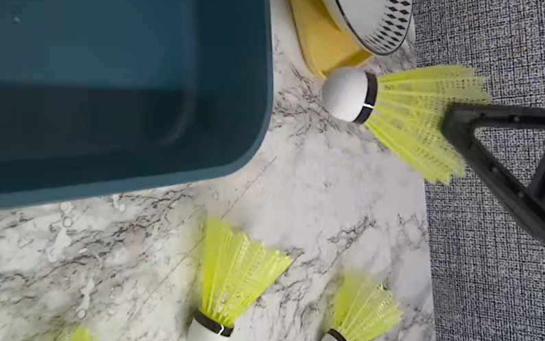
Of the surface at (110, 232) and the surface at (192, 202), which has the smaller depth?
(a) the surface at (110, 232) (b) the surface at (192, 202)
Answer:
a
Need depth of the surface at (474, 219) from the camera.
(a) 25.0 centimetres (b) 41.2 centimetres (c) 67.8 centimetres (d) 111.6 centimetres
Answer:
c
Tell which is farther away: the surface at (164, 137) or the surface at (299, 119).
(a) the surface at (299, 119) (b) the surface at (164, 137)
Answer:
a
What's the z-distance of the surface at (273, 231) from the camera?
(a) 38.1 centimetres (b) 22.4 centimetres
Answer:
a
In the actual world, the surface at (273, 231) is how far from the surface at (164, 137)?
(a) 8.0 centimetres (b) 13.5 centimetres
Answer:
b
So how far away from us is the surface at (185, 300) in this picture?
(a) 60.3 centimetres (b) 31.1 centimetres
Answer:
b
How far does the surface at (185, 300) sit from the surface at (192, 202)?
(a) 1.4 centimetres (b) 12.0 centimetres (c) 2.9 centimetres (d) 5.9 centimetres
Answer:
d
